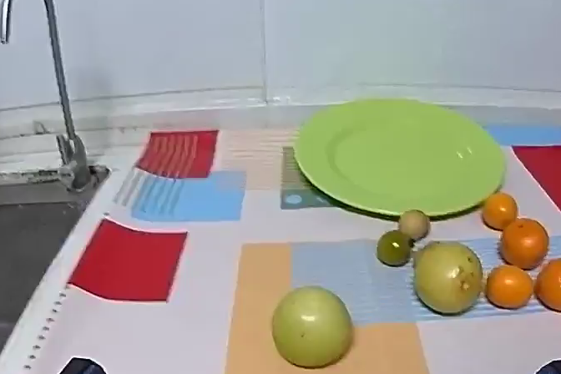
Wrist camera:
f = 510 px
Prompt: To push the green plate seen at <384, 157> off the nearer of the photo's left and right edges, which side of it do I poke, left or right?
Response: left

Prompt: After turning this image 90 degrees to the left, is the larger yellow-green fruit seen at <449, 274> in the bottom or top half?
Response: top

